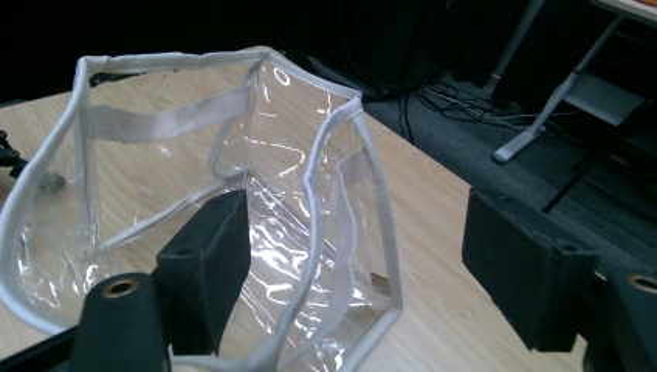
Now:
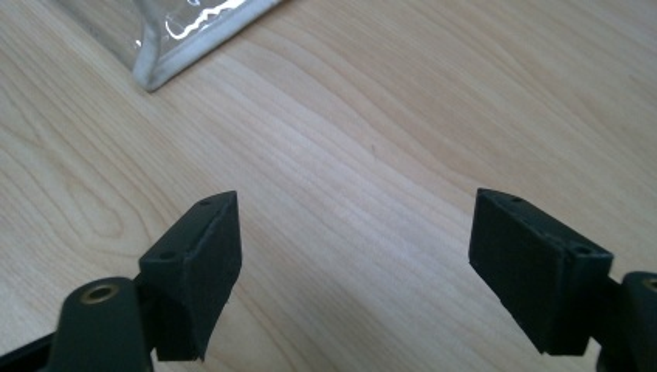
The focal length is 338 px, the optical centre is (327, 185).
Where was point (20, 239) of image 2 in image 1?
out of view
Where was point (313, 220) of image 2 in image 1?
out of view
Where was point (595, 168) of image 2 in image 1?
out of view
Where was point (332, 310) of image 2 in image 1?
out of view
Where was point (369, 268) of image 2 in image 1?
out of view
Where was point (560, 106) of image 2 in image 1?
out of view
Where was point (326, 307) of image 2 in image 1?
out of view
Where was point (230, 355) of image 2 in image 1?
out of view
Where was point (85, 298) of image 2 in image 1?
on the gripper
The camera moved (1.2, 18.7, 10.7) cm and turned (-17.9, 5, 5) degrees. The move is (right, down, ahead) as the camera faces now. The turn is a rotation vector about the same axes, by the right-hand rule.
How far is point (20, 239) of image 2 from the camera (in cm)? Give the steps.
Same point in image 1: out of view, so can't triangulate
Depth by eye ~ 12.4 cm
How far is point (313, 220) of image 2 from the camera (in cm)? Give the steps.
Same point in image 1: out of view, so can't triangulate
Depth by eye ~ 14.8 cm
